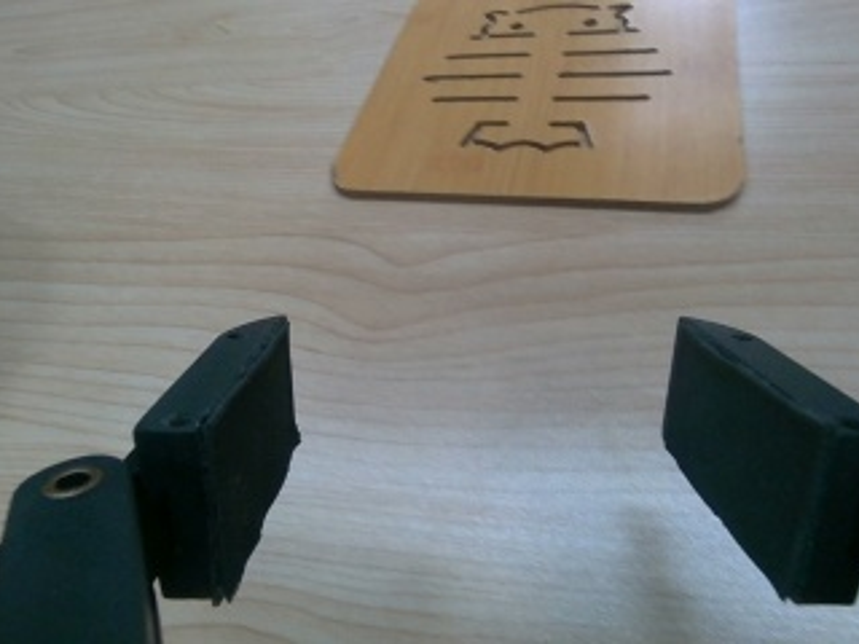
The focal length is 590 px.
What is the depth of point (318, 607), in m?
0.132
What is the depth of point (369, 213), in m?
0.206
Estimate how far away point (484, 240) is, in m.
0.188
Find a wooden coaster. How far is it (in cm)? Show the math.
Position in the image: (557, 100)
Edges: (366, 103), (739, 103)
Size in pixels = 739 - 366 = 373 px
Real size ~ 13.9 cm
Depth = focal length * real size / size in pixels = 590 * 13.9 / 373 = 22.0 cm
